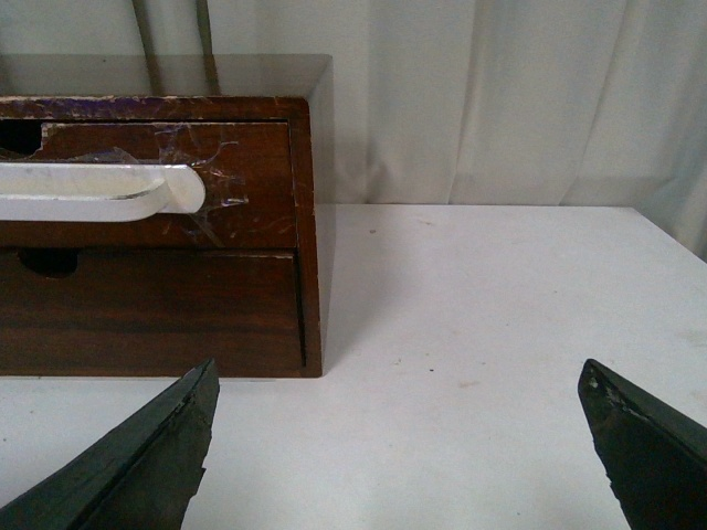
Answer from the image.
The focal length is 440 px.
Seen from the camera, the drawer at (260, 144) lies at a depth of 24.9 centimetres.
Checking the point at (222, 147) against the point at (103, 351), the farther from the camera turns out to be the point at (103, 351).
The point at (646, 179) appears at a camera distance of 62.0 centimetres.
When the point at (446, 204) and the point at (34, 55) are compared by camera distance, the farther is the point at (446, 204).
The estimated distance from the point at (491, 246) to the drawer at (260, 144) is 37.9 centimetres.
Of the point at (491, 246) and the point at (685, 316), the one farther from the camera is the point at (491, 246).
